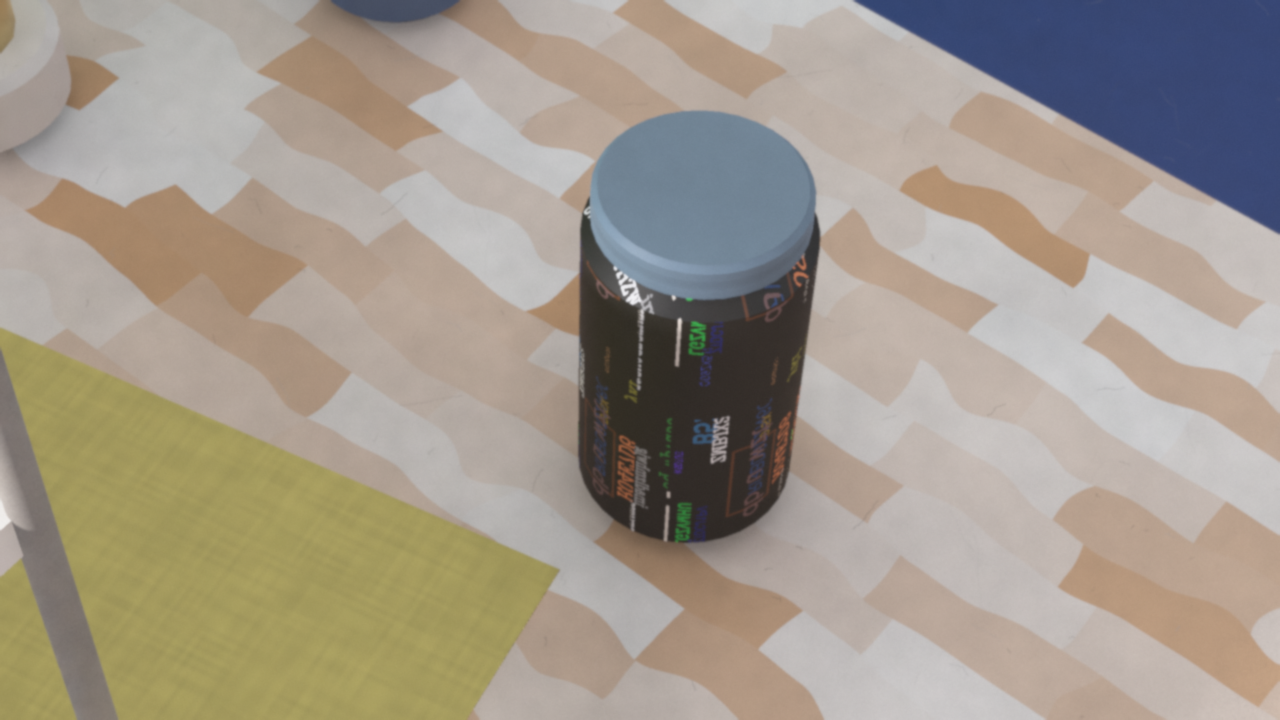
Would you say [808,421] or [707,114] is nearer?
[707,114]

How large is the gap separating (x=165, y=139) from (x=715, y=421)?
291 millimetres

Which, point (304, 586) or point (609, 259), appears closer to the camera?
point (609, 259)

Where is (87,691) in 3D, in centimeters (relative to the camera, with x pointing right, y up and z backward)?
(-14.5, -8.7, -57.1)

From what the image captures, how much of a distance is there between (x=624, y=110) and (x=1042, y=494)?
236mm

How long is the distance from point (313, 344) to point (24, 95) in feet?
0.510

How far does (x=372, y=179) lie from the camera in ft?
2.754

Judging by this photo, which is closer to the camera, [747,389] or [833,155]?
[747,389]

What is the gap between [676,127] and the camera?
66.3 centimetres

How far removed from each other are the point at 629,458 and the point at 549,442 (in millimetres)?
66

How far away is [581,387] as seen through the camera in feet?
2.329

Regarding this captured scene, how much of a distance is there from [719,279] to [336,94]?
0.291 meters

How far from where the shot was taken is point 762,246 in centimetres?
63.3

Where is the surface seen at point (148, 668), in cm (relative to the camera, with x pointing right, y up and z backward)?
(-15.9, -9.9, -69.9)

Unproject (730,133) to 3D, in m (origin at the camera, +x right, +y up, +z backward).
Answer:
(0.028, 0.069, -0.662)

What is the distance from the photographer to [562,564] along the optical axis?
73.0 cm

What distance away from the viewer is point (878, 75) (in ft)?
2.900

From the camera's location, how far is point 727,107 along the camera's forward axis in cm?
87.0

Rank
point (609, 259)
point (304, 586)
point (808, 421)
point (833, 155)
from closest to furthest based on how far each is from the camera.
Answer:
point (609, 259) < point (304, 586) < point (808, 421) < point (833, 155)

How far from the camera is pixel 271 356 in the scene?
78.3 cm

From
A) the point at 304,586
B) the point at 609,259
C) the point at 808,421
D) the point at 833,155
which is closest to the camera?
the point at 609,259

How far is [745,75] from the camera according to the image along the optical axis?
88.2cm
